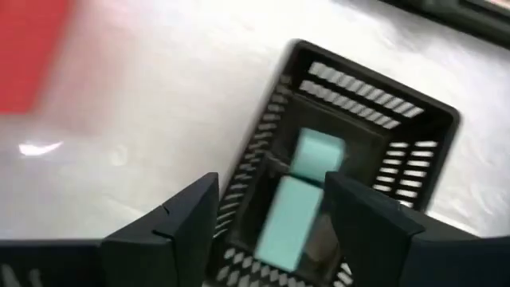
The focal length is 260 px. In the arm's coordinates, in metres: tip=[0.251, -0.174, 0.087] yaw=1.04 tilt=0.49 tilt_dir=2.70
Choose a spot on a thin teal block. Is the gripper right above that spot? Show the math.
Thin teal block: at (298, 198)
Going straight down, the gripper lands at: (273, 182)
Gap right in the picture ≈ 0.017 m
Gap up in the picture ≈ -0.011 m
Picture right, in the arm's axes = (cos(yaw), sin(yaw)) = (cos(1.04), sin(1.04)) = (0.506, 0.862)
Picture up, in the arm's axes = (-sin(yaw), cos(yaw)) = (-0.862, 0.506)
Move = gap right * picture right + gap up * picture up = 0.017 * (0.506, 0.862) + (-0.011) * (-0.862, 0.506) = (0.018, 0.009) m
New position = tip + move = (0.251, -0.174) + (0.018, 0.009) = (0.269, -0.165) m
Distance to move = sqrt(0.018^2 + 0.009^2) = 0.02012 m
Lined up (within 0.02 m)? 0.02012 >= 0.02, so no
